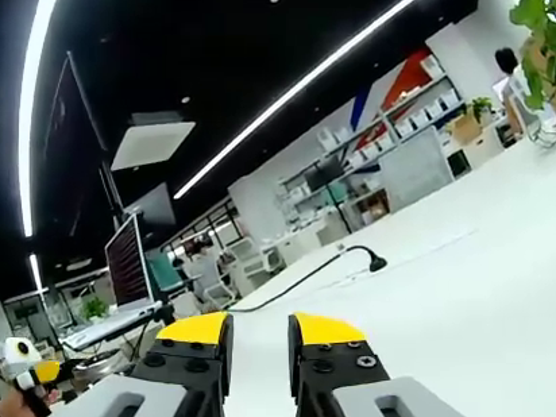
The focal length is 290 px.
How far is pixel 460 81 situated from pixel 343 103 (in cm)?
237.5

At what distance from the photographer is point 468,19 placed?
129.78 inches

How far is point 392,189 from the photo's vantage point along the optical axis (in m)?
1.569

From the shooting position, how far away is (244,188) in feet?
18.075

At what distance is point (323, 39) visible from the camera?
3.291 metres

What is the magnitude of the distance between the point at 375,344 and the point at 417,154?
53.30 inches

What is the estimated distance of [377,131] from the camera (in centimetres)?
480.6

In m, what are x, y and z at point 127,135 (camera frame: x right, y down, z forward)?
(-1.647, -0.779, 2.731)

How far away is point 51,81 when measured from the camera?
1.810 m

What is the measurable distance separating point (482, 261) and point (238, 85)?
12.034ft

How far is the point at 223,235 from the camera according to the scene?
527.0 cm

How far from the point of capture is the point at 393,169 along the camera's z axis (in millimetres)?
1533

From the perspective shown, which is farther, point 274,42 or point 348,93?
point 348,93

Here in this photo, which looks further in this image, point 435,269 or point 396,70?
point 396,70

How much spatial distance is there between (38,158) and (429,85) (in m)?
5.832

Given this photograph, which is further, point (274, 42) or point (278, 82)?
point (278, 82)

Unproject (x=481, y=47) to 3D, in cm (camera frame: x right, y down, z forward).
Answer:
(351.4, -259.5, 331.2)

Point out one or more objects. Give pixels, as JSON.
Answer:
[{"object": "black cable", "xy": [377, 263]}]
